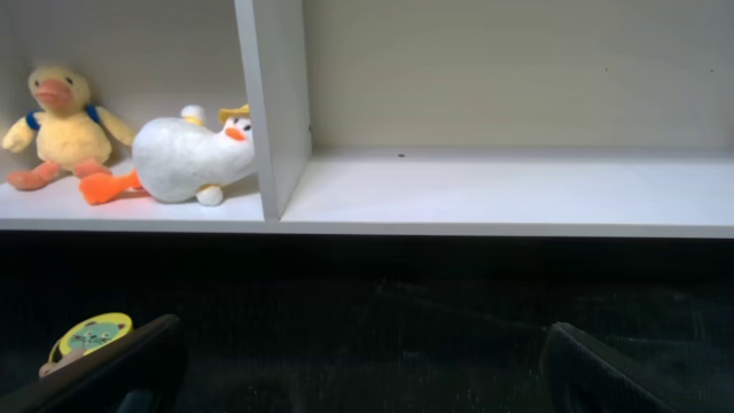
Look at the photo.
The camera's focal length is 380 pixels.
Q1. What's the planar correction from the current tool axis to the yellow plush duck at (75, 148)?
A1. 31.2 centimeters to the left / 5.5 centimeters down.

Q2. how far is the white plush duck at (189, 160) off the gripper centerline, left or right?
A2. 15.8 centimeters to the left.

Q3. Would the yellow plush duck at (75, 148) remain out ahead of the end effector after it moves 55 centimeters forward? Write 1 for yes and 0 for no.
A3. 0

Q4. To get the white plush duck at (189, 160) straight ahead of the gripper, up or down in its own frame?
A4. Down.

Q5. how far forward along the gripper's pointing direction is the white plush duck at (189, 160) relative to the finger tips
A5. About 23.4 centimeters.

